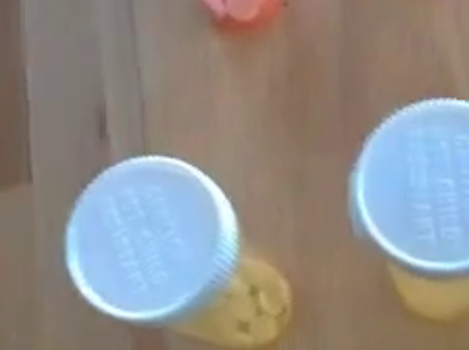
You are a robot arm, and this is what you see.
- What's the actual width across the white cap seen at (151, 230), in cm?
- approximately 3 centimeters
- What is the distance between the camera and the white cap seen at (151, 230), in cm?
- approximately 10 centimeters
